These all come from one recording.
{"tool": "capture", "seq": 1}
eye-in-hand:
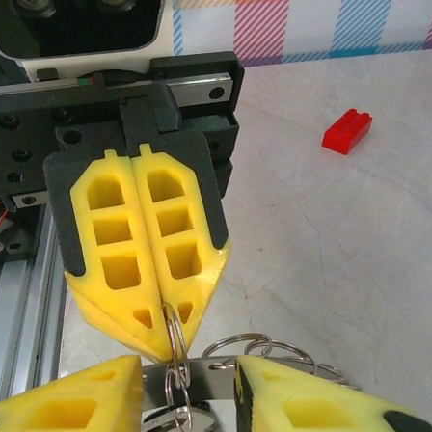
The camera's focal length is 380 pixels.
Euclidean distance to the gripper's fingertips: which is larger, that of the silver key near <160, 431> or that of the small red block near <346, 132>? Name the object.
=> the small red block
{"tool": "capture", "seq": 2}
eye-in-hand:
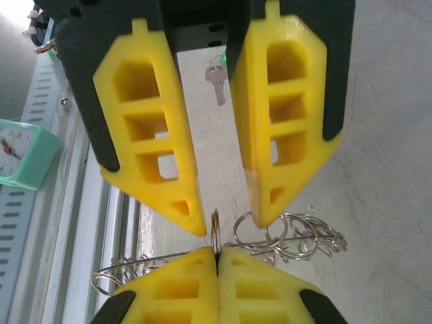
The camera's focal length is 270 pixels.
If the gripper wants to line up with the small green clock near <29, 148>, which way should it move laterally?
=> left
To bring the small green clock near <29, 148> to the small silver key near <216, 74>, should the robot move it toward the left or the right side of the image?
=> right
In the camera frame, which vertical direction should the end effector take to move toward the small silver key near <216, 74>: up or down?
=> up
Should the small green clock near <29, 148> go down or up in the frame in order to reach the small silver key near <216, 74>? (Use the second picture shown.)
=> up
